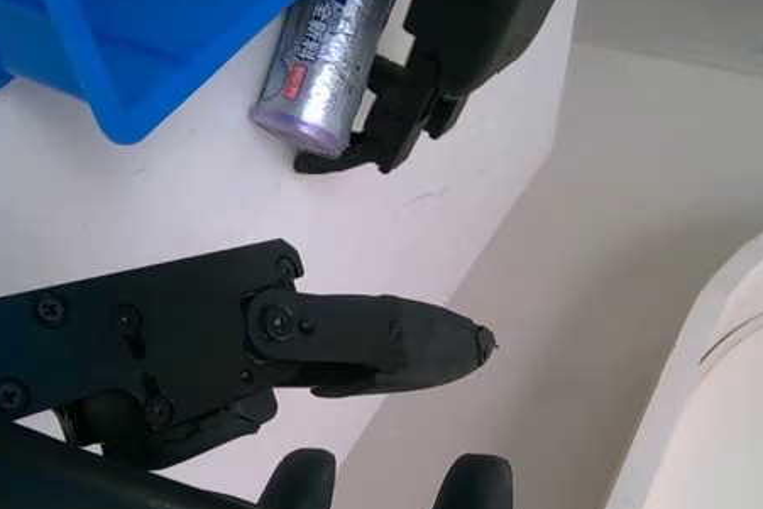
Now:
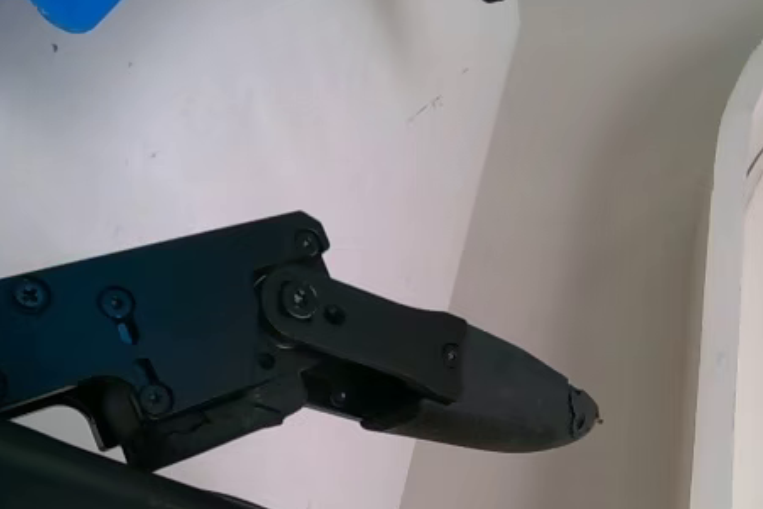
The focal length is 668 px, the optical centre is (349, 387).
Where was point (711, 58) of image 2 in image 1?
[717, 233]
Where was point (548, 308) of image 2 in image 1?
[499, 408]
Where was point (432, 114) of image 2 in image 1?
[433, 203]
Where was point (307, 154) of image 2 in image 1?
[291, 207]
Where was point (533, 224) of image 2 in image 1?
[512, 326]
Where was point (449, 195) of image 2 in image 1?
[429, 278]
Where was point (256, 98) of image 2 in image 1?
[256, 147]
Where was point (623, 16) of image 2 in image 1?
[654, 168]
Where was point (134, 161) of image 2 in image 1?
[116, 171]
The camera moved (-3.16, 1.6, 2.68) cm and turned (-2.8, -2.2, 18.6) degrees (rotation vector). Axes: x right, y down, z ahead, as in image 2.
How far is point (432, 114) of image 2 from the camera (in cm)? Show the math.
Same point in image 1: (433, 203)
Lens distortion: small
Corrected for the turn = (433, 203) rotated by (2.8, 2.2, -18.6) degrees = (390, 145)
Parallax in x = 390 - 432 = -42 px
Pixels from centre = 390 - 349 = 41 px
Depth = (focal length * move right - pixels from centre * move ahead) / parallax = (668 * (-3.16) - 41 * 2.68) / (-42) = (-2110.88 - 109.88) / (-42) = -2220.76 / (-42) = 52.9 cm
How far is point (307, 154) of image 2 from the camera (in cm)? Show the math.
Same point in image 1: (291, 207)
Lens distortion: small
Corrected for the turn = (291, 207) rotated by (2.8, 2.2, -18.6) degrees = (256, 197)
Parallax in x = 256 - 307 = -51 px
Pixels from centre = 256 - 349 = -93 px
Depth = (focal length * move right - pixels from centre * move ahead) / parallax = (668 * (-3.16) - (-93) * 2.68) / (-51) = (-2110.88 - (-249.24)) / (-51) = -1861.64 / (-51) = 36.5 cm
